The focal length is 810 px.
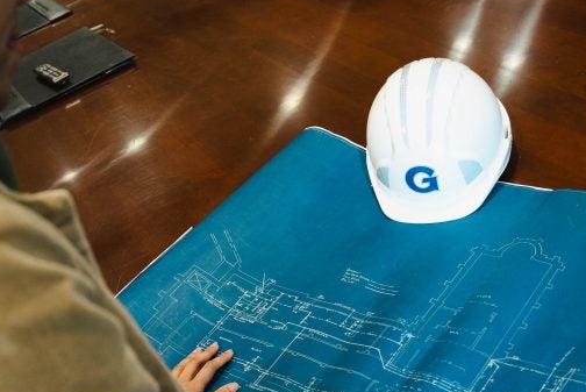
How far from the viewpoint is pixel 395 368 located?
3.01 feet

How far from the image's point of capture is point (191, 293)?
1144 millimetres

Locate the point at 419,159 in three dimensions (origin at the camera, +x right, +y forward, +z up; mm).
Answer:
(172, 1104, 49)

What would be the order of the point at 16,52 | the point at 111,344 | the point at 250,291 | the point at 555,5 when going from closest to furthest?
1. the point at 111,344
2. the point at 16,52
3. the point at 250,291
4. the point at 555,5

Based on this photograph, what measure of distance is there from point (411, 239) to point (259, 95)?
544mm

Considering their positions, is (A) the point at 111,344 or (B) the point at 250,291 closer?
(A) the point at 111,344

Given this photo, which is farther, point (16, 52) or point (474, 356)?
point (474, 356)

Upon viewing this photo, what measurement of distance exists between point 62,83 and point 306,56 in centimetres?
55

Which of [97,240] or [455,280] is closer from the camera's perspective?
[455,280]

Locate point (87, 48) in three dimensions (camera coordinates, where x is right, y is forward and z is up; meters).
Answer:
(-0.48, 1.91, 0.34)

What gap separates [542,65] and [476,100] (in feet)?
0.89

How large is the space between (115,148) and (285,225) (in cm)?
47

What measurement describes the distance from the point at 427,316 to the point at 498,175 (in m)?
0.27

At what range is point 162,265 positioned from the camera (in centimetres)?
120

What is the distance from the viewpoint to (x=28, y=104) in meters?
1.71

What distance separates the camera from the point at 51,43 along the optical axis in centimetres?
199

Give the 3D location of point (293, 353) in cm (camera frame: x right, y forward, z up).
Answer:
(0, 100, -19)

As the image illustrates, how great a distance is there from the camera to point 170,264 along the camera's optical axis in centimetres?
120

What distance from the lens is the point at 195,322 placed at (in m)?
1.10

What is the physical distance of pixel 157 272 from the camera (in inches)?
46.9

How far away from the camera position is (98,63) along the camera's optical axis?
5.97 ft

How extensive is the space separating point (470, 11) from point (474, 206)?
0.58 meters

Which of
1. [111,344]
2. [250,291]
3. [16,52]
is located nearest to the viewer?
[111,344]
